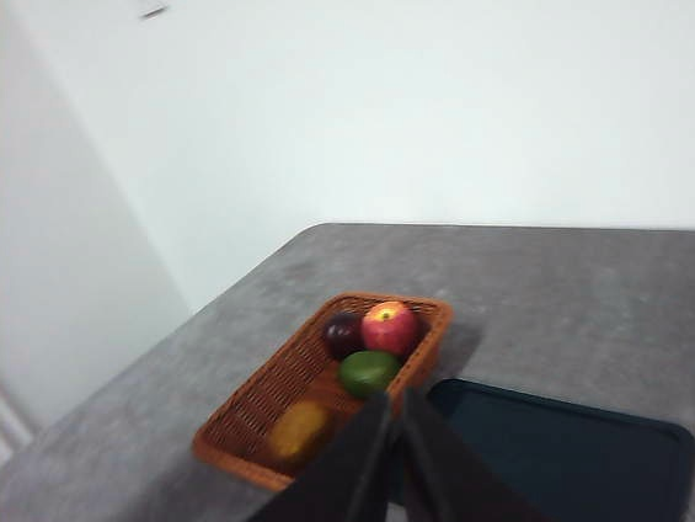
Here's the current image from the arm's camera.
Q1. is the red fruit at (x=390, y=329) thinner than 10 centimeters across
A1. Yes.

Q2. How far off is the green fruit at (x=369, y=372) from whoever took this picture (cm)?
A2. The z-distance from the camera to the green fruit at (x=369, y=372) is 61 centimeters.

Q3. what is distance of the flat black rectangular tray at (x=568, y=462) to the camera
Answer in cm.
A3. From where the picture was taken, the flat black rectangular tray at (x=568, y=462) is about 50 centimeters away.

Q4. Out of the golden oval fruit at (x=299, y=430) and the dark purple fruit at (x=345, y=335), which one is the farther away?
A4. Looking at the golden oval fruit at (x=299, y=430) and the dark purple fruit at (x=345, y=335), the one further back is the dark purple fruit.

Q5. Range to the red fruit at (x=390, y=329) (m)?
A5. The estimated depth of the red fruit at (x=390, y=329) from the camera is 0.64 meters.

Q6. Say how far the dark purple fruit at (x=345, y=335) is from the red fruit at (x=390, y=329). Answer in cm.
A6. In the real scene, the dark purple fruit at (x=345, y=335) and the red fruit at (x=390, y=329) are separated by 7 centimeters, point to point.

